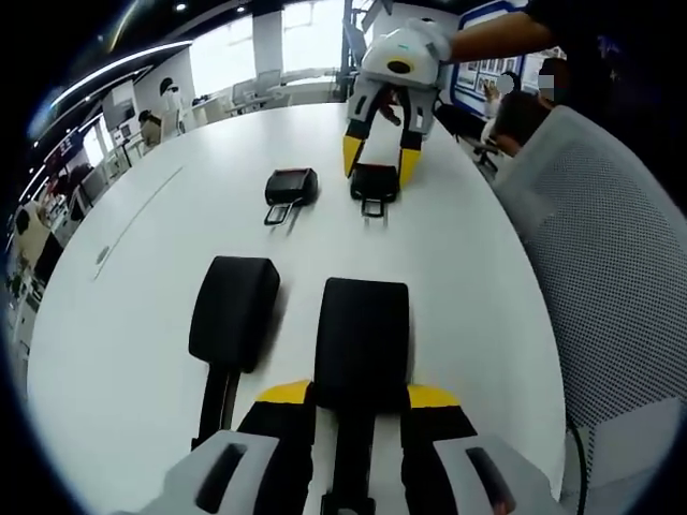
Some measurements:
I need to know if point (392, 201) is closer than 0.1 metres to the camera. Reply YES or NO.
NO

How far away from the viewer does point (468, 104) sit, in m? A rough figure will do. Number only.
2.02

How much further from the lens than point (351, 339) is point (466, 106), in m? A rough figure will do. Number only.
1.94

Can you tell me whether point (313, 117) or point (184, 310) is closer to the camera?
point (184, 310)

What depth would a depth sensor at the camera report for point (525, 311), in m? A rough figure will do. Number only.
0.15

